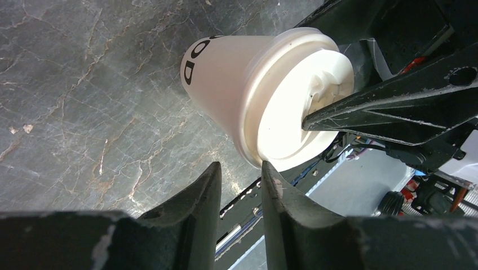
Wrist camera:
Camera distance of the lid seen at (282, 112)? 13.0 cm
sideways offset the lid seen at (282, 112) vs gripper 2.3 cm to the right
